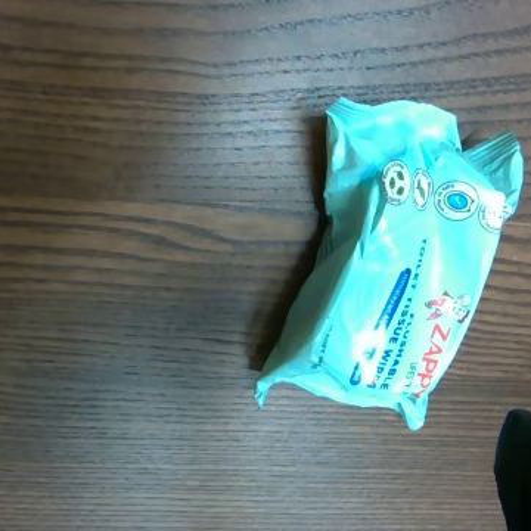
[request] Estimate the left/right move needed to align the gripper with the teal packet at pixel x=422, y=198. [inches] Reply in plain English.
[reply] It comes to 2.5 inches to the right.
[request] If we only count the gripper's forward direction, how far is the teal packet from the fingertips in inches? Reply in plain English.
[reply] Still 3.3 inches.
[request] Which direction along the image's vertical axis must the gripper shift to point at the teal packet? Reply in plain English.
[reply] Up, toward the teal packet.
